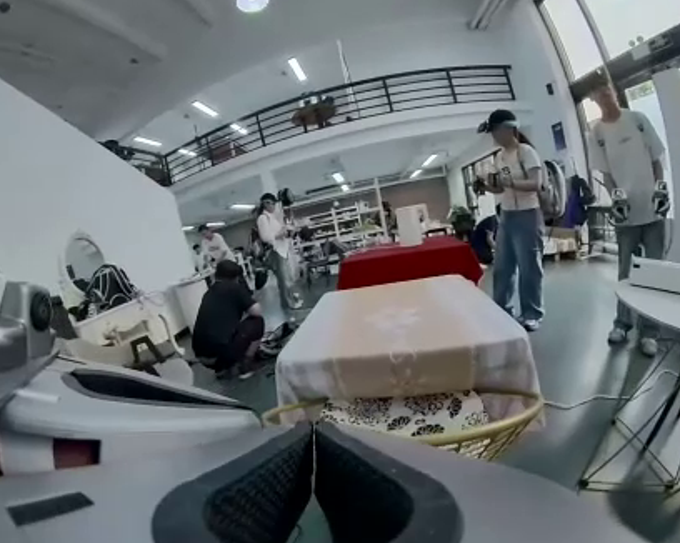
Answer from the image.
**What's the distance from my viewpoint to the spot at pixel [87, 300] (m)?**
About 1.613 m from the camera.

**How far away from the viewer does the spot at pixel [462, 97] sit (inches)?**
About 159.5 in.

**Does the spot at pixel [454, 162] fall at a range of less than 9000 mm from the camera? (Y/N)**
Y

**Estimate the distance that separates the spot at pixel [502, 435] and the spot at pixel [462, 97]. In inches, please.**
Looks like 217.9 in.

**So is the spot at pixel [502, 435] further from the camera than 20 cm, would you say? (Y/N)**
Y

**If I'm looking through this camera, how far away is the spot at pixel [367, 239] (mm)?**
About 4892 mm.

